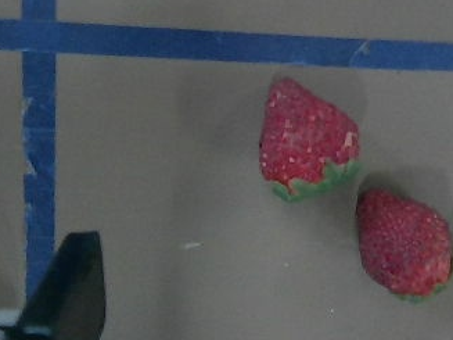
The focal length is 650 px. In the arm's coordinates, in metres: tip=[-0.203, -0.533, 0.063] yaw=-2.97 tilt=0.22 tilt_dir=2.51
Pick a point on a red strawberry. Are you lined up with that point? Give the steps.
Red strawberry: at (309, 145)
Spot straight below the gripper: (270, 182)
Error right in the picture ≈ 0.012 m
Error up in the picture ≈ 0.012 m
Picture right, in the arm's axes = (cos(yaw), sin(yaw)) = (cos(-2.97), sin(-2.97)) = (-0.985, -0.171)
Picture up, in the arm's axes = (-sin(yaw), cos(yaw)) = (0.171, -0.985)
Move = error right × picture right + error up × picture up = 0.012 × (-0.985, -0.171) + 0.012 × (0.171, -0.985) = (-0.010, -0.014) m
Target = tip + move = (-0.203, -0.533) + (-0.010, -0.014) = (-0.213, -0.547) m
Distance to move = √((-0.010)² + (-0.014)²) = 0.017 m
Lined up (within 0.02 m)? 0.017 < 0.02, so yes
